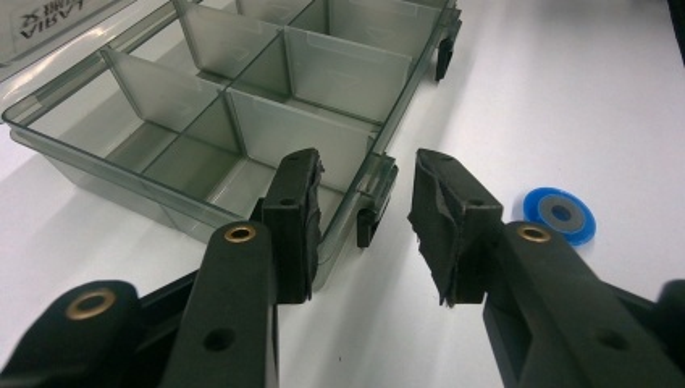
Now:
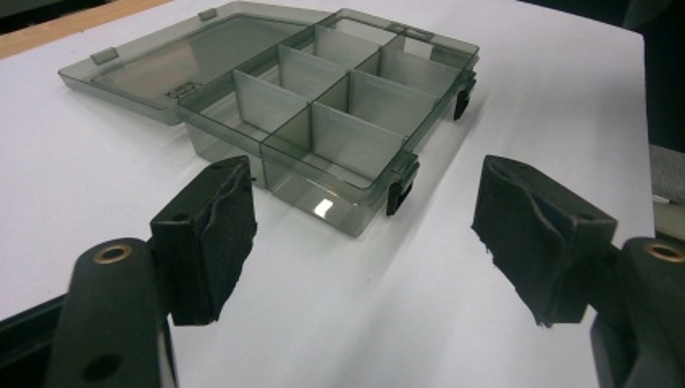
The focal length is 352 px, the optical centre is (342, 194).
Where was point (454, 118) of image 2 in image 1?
[437, 79]
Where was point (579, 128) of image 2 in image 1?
[595, 71]
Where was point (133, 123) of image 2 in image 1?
out of view
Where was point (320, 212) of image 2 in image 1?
hidden
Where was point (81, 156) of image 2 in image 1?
out of view
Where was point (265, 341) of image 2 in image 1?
out of view
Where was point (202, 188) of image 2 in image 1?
on the gripper
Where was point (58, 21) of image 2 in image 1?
out of view
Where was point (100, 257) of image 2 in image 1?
on the gripper
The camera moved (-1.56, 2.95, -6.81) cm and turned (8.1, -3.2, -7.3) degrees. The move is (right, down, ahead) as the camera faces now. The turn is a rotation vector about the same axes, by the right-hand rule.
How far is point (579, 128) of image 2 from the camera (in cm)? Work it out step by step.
In image 1: (595, 71)
Lens distortion: small
Without the rotation = (595, 71) rotated by (-8.1, 3.2, 7.3) degrees = (628, 155)
Parallax in x = 628 - 579 = 49 px
Pixels from centre = 628 - 342 = 286 px
Depth = (focal length × move right - pixels from centre × move ahead) / parallax = (352 × (-1.56) - 286 × (-6.81)) / 49 = (-549.12 - (-1947.66)) / 49 = 1398.54 / 49 = 28.5 cm
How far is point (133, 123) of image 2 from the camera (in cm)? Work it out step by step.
In image 1: out of view, so can't triangulate
Depth by eye ≈ 25.4 cm
